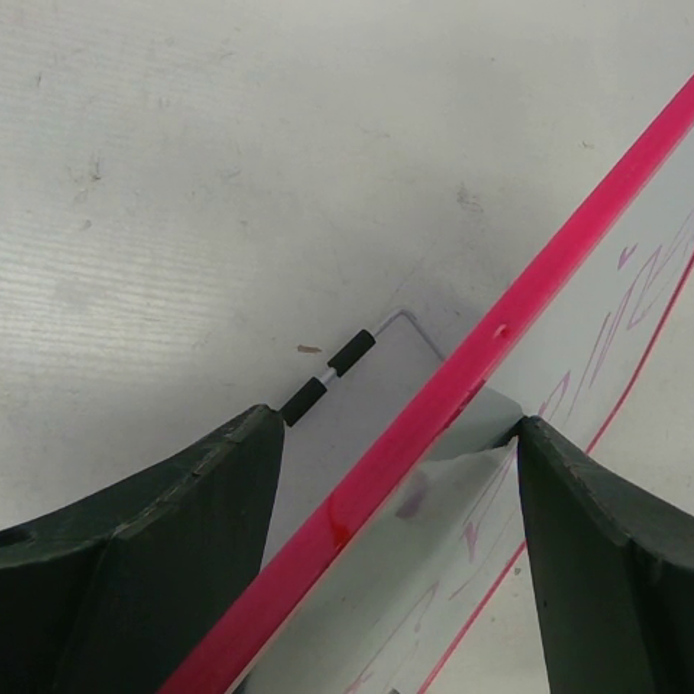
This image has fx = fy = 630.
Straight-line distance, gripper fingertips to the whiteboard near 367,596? 39 mm
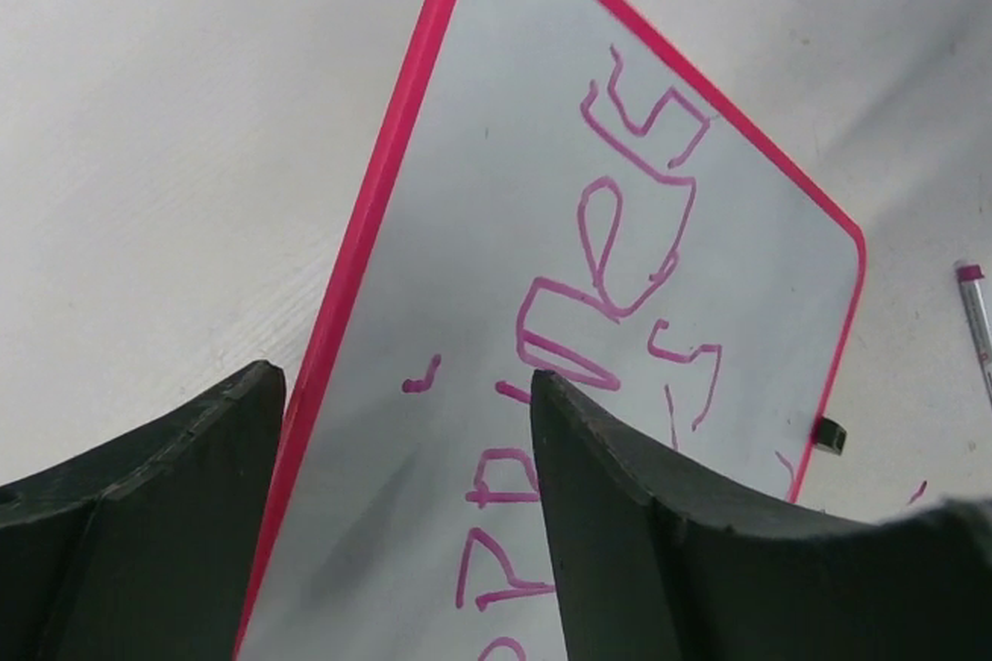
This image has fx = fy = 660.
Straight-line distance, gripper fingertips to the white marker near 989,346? 370 mm
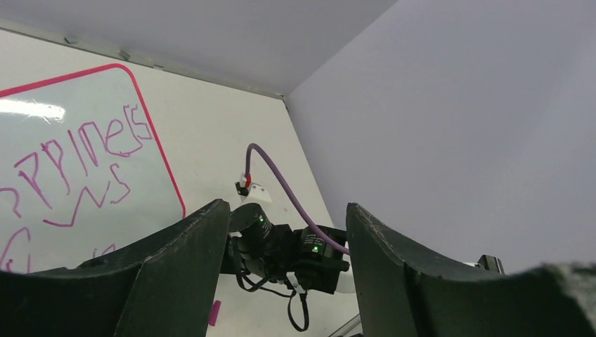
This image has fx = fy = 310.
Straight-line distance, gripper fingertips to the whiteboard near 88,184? 354 mm
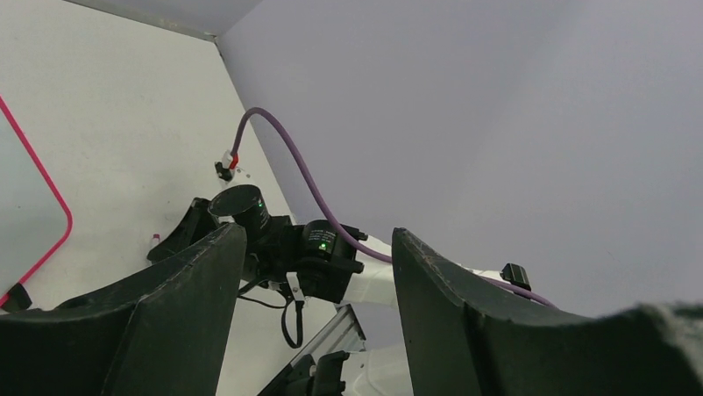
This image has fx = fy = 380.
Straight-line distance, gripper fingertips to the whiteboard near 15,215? 379 mm
